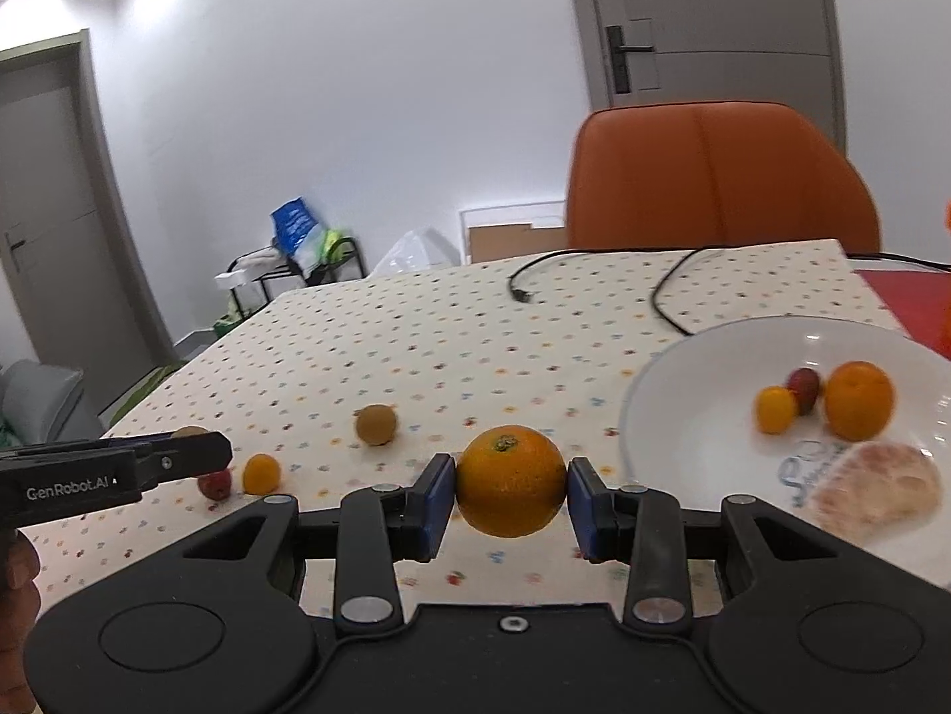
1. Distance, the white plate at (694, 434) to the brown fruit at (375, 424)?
7.4 inches
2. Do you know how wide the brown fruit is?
Something like 1.1 inches.
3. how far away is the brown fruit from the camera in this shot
Maybe 11.7 inches.
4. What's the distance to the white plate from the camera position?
It's about 9.7 inches away.
